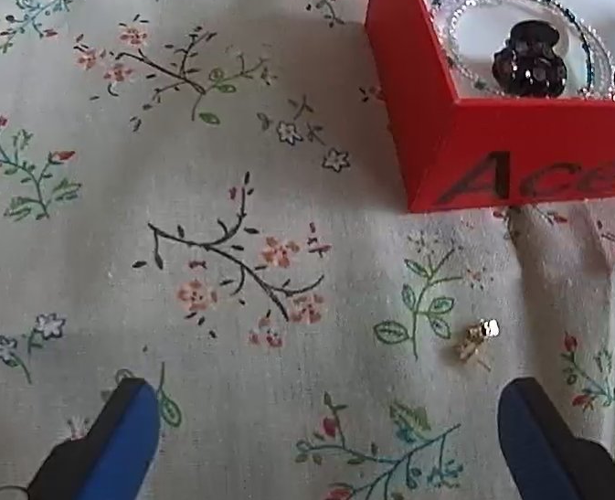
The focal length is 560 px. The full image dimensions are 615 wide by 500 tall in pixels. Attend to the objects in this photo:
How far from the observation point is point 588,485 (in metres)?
0.075

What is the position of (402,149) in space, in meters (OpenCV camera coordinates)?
(0.032, -0.034, 0.184)

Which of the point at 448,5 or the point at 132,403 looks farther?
the point at 448,5

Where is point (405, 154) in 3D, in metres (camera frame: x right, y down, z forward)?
(0.032, -0.031, 0.182)

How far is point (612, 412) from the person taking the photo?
0.150m

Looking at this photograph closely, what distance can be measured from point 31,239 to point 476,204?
0.144m

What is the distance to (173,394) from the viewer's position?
14.6 centimetres

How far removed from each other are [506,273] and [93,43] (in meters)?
0.177

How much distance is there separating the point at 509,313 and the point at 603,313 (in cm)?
3.3

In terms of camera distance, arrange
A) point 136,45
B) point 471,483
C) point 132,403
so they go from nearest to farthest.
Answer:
point 132,403
point 471,483
point 136,45

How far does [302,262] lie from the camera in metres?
0.167

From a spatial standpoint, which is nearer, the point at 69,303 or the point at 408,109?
the point at 69,303

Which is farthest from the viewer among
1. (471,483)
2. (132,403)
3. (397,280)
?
(397,280)

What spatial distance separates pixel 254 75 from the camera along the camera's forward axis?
7.71 inches

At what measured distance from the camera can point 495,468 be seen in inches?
5.69

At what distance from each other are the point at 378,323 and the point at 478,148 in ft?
0.186

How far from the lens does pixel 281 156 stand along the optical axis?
18.1 cm

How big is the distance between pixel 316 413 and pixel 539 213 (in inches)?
4.04

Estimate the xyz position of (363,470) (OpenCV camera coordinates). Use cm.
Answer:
(1.5, 5.9, 14.2)

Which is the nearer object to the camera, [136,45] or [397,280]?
[397,280]

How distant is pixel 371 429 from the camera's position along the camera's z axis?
0.147 m

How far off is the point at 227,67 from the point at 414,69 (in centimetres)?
7.3

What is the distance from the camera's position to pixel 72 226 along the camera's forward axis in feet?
0.538
